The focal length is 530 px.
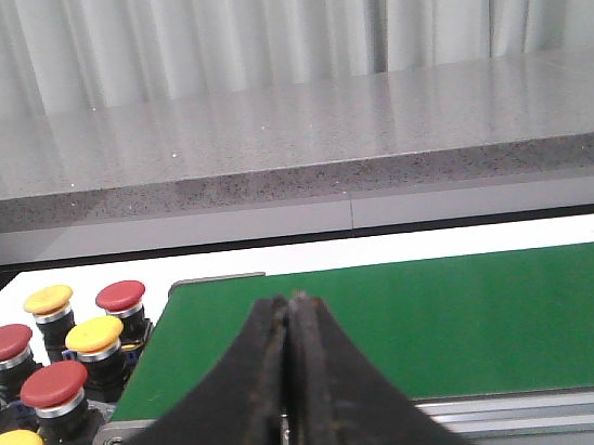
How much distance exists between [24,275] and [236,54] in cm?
61.2

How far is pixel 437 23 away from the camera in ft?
3.489

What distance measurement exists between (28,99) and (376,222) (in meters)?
0.870

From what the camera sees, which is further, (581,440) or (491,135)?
(491,135)

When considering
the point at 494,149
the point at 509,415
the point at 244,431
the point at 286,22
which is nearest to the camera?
the point at 244,431

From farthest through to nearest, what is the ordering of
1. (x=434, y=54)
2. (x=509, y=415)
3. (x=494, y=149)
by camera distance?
(x=434, y=54) → (x=494, y=149) → (x=509, y=415)

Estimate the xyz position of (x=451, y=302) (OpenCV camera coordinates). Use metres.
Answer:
(0.102, 0.053, 0.355)

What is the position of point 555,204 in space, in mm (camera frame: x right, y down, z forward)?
(290, -21, 607)

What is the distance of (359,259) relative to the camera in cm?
57.5

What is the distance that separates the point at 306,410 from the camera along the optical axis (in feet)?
0.262

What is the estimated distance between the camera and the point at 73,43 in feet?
3.454

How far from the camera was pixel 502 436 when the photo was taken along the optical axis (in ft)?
0.948

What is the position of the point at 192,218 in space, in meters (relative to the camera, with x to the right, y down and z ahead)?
(-0.125, -0.005, 0.634)

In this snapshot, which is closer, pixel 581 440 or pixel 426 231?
pixel 581 440

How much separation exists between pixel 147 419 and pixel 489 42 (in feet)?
3.465

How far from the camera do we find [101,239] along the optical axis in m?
0.652

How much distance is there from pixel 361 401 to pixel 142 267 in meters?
0.585

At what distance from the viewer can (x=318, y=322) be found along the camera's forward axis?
4.06 inches

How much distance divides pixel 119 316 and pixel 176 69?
791 mm

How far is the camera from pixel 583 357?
28.9cm

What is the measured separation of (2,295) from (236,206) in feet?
0.927

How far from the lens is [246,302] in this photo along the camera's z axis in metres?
0.390
